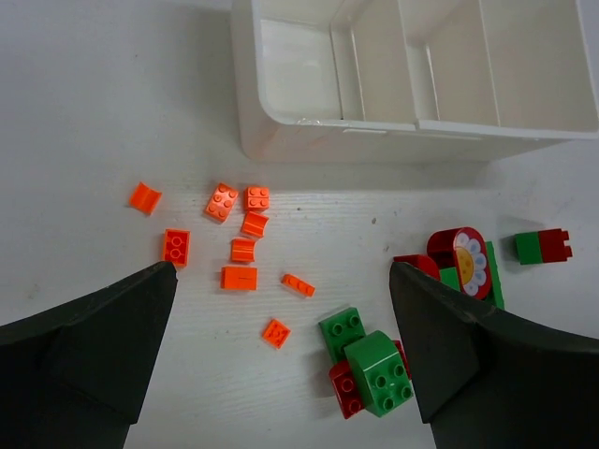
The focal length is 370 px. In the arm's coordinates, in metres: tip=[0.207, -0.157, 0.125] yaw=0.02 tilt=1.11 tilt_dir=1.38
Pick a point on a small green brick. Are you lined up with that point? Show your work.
Small green brick: at (529, 253)
Spot straight below the gripper: (233, 280)
Gap right in the picture ≈ 0.289 m
Gap up in the picture ≈ 0.027 m
Picture right, in the arm's axes = (cos(yaw), sin(yaw)) = (cos(0.02), sin(0.02)) = (1.000, 0.020)
Picture up, in the arm's axes = (-sin(yaw), cos(yaw)) = (-0.020, 1.000)
Move = gap right · picture right + gap up · picture up = 0.289 · (1.000, 0.020) + 0.027 · (-0.020, 1.000) = (0.288, 0.033) m
New position = tip + move = (0.207, -0.157) + (0.288, 0.033) = (0.495, -0.124) m
Length of the move = √(0.288² + 0.033²) = 0.290 m
Lined up (within 0.02 m)? 0.290 ≥ 0.02, so no
